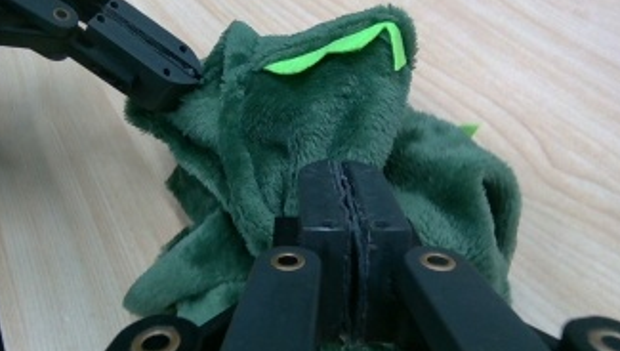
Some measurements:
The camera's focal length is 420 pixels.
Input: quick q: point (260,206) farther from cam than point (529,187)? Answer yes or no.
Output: No
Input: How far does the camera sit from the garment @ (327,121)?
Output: 12 cm
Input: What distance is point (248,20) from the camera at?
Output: 30 cm
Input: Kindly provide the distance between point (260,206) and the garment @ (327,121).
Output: 3 cm
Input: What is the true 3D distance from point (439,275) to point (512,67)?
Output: 22 cm
